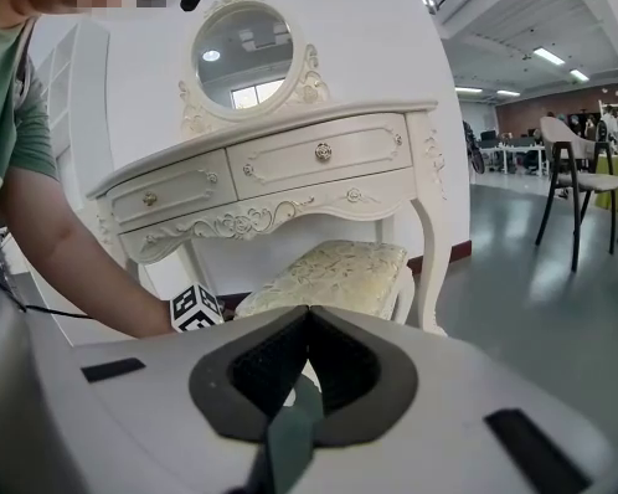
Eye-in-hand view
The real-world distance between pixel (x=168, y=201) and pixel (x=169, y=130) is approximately 58.7cm.
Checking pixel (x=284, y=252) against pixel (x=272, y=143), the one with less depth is pixel (x=272, y=143).
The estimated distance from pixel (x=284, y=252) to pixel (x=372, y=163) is 66.0cm.
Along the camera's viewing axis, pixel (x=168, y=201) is 36.8cm out.
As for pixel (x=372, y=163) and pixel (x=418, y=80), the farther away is pixel (x=418, y=80).
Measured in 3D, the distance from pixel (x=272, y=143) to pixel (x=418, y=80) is 83.7cm.
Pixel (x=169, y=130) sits 63.6cm from the camera.
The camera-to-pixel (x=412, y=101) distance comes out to 29.5cm.
